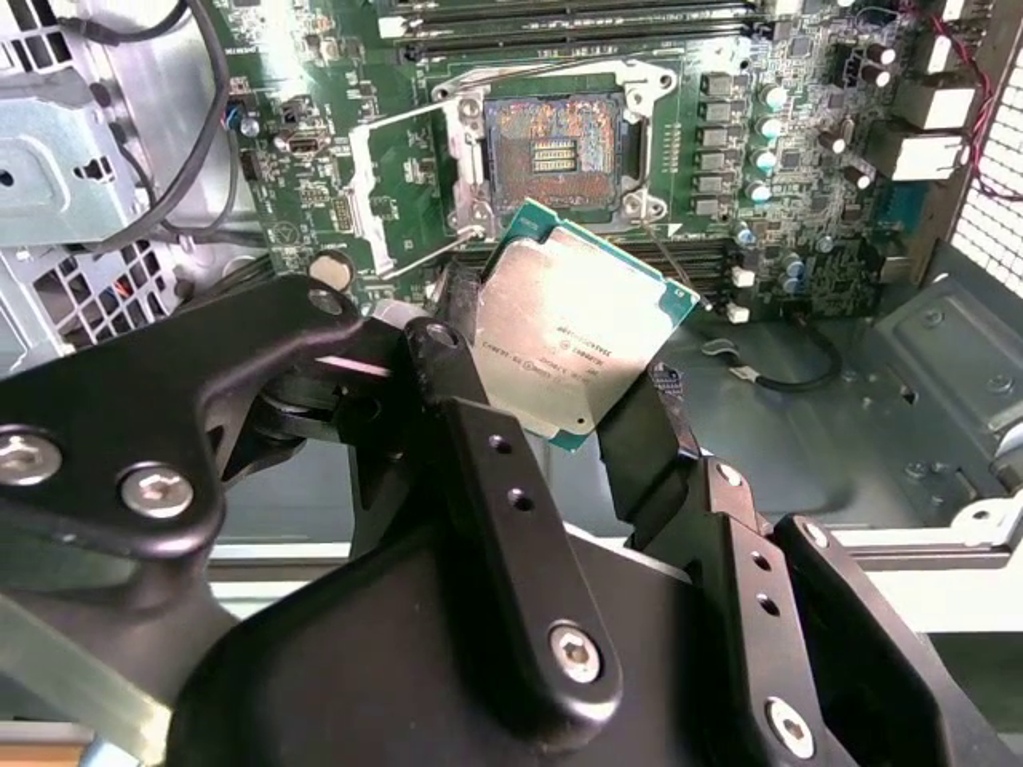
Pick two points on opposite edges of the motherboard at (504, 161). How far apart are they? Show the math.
Physical size ≈ 30.4 cm
Edge pixels: (242, 161), (963, 161)
Apparent size = 963 - 242 = 721 px
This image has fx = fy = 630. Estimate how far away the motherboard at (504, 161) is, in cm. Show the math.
Depth = focal length * physical size / apparent size = 630 * 30.4 / 721 = 26.6 cm
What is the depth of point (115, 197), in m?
0.217
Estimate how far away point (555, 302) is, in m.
0.139
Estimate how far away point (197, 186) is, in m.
0.311
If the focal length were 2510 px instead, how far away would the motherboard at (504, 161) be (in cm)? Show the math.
Depth = focal length * physical size / apparent size = 2510 * 30.4 / 721 = 105.8 cm
